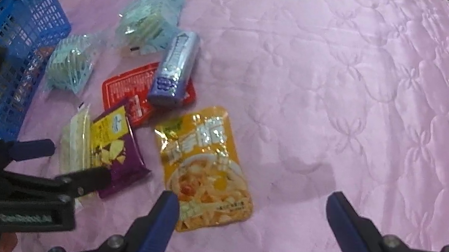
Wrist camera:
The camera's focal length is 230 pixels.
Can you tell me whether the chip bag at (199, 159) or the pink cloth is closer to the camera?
The chip bag.
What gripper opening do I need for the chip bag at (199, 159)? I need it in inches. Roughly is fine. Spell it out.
Two inches.
